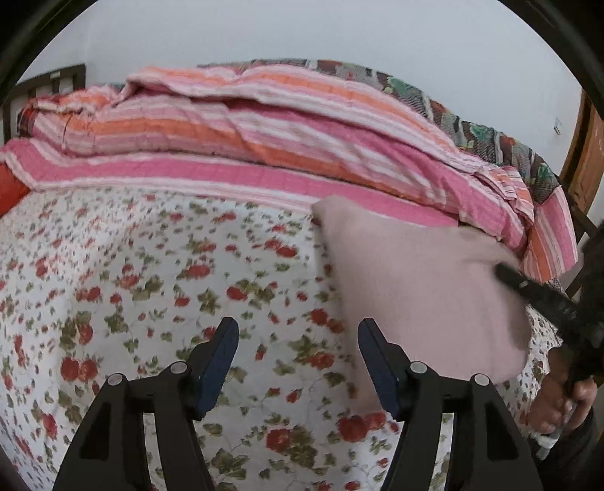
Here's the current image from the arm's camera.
Tell me which of the spot at pixel x=327, y=365 and the spot at pixel x=307, y=164 is more distant from the lens. Answer in JSON.
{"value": "spot at pixel x=307, y=164"}
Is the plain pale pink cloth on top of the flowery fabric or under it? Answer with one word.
On
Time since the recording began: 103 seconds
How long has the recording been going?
103 seconds
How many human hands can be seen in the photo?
One hand can be seen.
Is the separation between the floral bedsheet at x=151, y=294 and the camera under 0.08 m? Answer in JSON.
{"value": false}
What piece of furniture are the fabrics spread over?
A bed
